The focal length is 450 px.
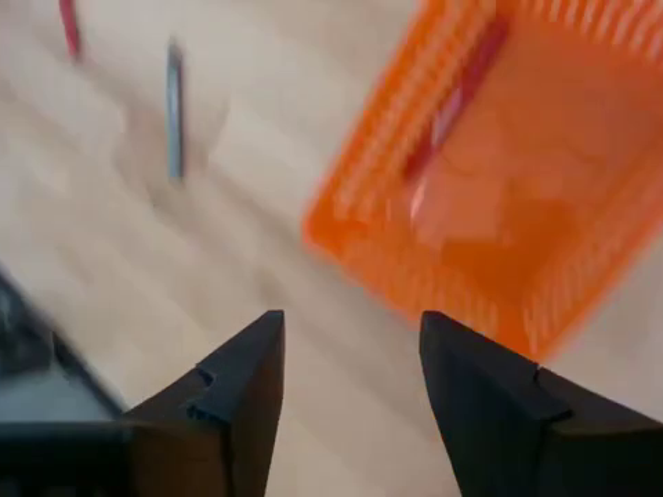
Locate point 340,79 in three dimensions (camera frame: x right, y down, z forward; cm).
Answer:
(0.5, -9.5, 25.2)

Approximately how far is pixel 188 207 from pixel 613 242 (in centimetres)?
24.4

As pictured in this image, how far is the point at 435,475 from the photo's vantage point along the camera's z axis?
0.803ft

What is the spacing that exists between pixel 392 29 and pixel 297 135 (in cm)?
7.7

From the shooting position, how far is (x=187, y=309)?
0.309 metres

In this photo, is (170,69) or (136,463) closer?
(136,463)

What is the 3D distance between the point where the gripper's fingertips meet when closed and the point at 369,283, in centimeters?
8.2

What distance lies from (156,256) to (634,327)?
28.7cm

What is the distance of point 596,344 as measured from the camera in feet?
0.690

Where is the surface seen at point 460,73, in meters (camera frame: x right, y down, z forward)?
(0.064, -0.086, 0.223)

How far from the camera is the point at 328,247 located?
0.200 metres

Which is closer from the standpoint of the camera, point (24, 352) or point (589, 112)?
point (589, 112)

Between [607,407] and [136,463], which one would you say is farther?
[607,407]

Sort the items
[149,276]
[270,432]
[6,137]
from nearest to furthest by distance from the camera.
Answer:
[270,432] < [149,276] < [6,137]

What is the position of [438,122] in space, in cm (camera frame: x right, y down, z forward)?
(5.4, -6.4, 22.9)

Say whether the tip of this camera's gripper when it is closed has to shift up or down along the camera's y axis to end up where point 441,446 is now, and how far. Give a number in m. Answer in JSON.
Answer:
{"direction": "down", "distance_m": 0.088}

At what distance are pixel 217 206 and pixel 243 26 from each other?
0.113 meters

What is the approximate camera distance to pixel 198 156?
296 mm

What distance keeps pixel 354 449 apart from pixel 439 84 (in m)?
0.207

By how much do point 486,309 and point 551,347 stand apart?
55 millimetres

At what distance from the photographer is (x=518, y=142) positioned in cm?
21.7

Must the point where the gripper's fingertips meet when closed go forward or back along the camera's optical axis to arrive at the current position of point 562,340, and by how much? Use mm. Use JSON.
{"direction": "forward", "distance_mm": 54}

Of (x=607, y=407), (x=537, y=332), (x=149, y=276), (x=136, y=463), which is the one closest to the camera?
(x=136, y=463)

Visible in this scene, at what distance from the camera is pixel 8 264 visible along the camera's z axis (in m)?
0.392

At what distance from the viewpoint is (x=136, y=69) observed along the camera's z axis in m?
0.313

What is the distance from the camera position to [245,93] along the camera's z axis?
0.278m

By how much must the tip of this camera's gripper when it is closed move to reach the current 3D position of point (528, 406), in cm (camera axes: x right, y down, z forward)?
(2.2, 0.3, -4.5)
